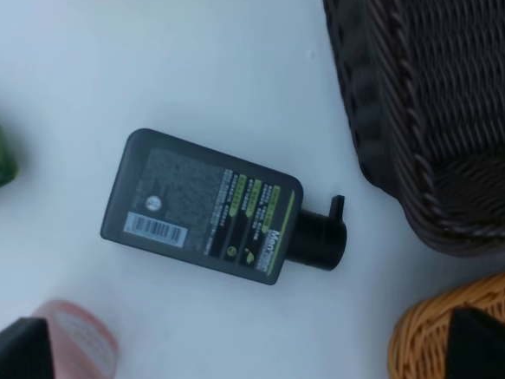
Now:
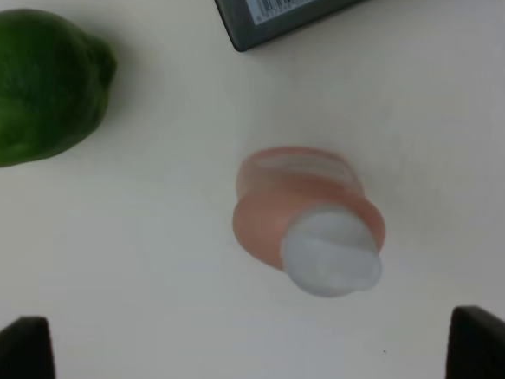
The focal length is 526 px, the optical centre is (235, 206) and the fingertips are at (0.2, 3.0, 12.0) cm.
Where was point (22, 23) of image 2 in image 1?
out of view
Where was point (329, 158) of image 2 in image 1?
[109, 342]
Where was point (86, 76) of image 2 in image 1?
out of view
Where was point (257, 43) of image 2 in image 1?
[117, 241]
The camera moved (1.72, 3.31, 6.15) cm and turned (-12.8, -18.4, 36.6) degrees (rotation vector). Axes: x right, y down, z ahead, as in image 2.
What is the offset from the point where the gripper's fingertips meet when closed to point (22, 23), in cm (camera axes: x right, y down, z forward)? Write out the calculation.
In image 1: out of view, so can't triangulate
Depth ~ 18.5 cm
Right of the camera ~ -7.4 cm
Down from the camera ~ -6.3 cm
Offset = (right, down, depth) - fingertips = (-7.4, -6.3, 18.5) - (0.2, 3.0, 12.0) = (-7.6, -9.3, 6.5) cm
Would the fingertips close on that exact spot? no
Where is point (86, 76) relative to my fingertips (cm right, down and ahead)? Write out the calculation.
In image 1: out of view, so can't triangulate
Depth ~ 20.0 cm
Right of the camera = (x - centre x) * depth / focal length = (86 - 235) * 20.0 / 526 = -5.7 cm
Down from the camera = (y - centre y) * depth / focal length = (76 - 206) * 20.0 / 526 = -4.9 cm
Offset = (right, down, depth) - fingertips = (-5.7, -4.9, 20.0) - (0.2, 3.0, 12.0) = (-5.9, -7.9, 8.0) cm
Would the fingertips close on that exact spot? no
